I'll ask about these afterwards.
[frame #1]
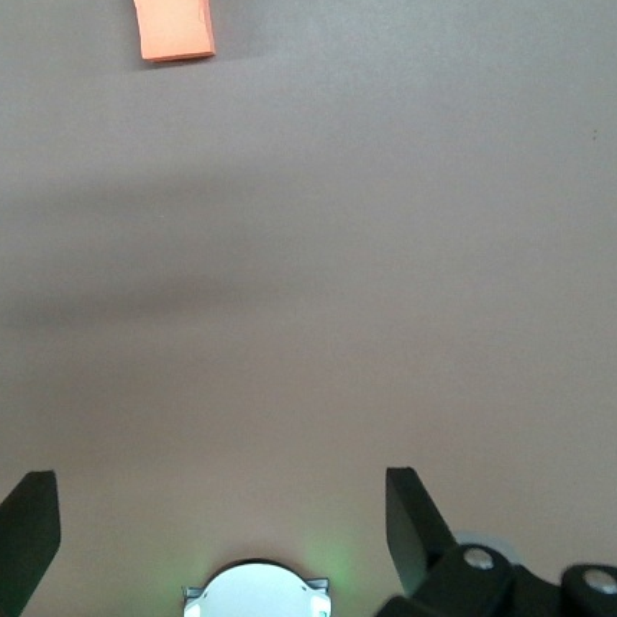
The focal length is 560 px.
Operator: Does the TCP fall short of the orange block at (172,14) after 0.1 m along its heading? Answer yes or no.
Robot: yes
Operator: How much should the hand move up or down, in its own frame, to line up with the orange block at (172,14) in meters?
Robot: 0.237 m up
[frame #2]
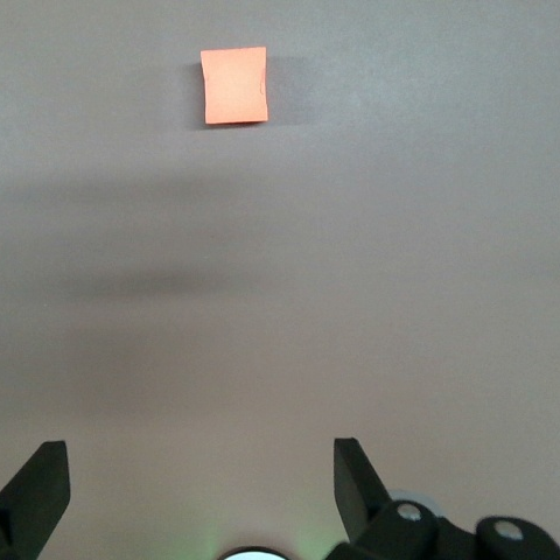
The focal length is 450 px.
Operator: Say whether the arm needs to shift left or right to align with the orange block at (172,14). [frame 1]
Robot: left
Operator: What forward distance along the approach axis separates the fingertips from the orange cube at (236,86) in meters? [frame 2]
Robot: 0.273 m
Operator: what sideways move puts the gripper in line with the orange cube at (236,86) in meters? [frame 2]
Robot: 0.018 m to the right
